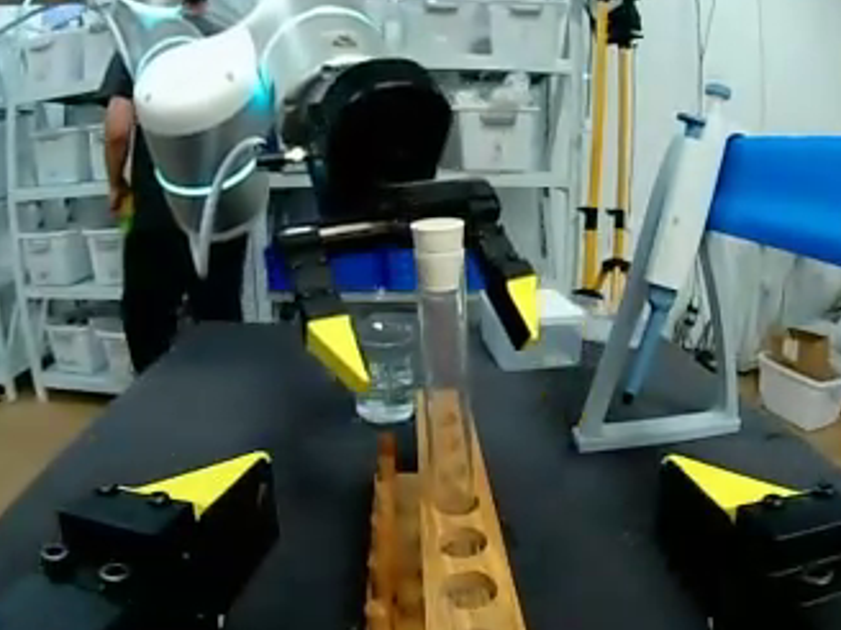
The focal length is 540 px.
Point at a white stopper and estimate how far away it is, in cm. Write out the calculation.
Location: (439, 236)
Edge pixels: (437, 218), (437, 290)
Size in pixels = 290 - 218 = 72 px
Actual size ~ 2.8 cm
Distance = focal length * actual size / size in pixels = 540 * 2.8 / 72 = 21.0 cm
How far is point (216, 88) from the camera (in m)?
0.355
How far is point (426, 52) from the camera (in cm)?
183.2
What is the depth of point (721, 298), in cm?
43.1
